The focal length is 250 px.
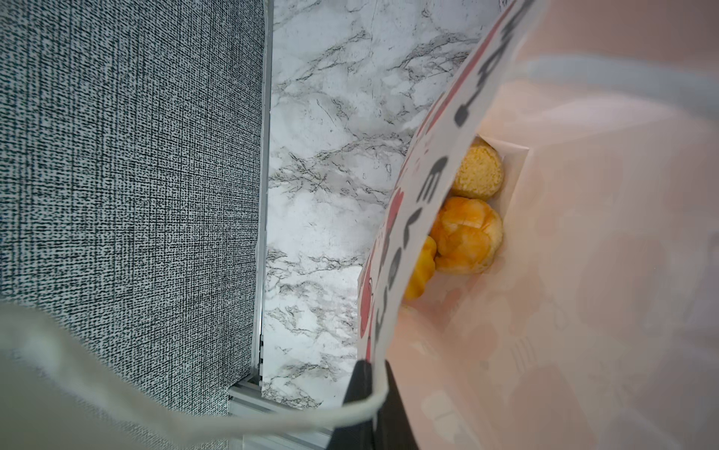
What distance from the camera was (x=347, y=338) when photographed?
0.363 meters

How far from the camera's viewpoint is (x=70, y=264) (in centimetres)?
25.1

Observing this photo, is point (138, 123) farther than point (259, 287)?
No

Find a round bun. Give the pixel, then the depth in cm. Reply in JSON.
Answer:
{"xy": [479, 171], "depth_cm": 20.2}

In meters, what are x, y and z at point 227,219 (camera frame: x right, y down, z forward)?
(-0.230, -0.016, 0.414)

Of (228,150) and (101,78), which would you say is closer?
(101,78)

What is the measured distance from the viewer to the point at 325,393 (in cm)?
37.6

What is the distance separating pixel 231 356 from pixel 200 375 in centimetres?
5.4

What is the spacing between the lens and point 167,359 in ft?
1.117

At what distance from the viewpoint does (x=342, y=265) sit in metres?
0.364

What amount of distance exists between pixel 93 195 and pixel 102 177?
19mm

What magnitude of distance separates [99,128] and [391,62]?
13.43 inches

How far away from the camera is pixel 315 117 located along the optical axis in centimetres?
37.2

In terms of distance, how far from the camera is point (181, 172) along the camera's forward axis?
0.344m

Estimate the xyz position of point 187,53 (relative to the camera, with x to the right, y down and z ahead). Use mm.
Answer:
(-243, -224, 339)

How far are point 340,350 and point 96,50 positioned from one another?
427mm

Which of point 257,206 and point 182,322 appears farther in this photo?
point 257,206

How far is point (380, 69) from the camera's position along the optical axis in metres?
0.341

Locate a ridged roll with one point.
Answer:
[465,236]
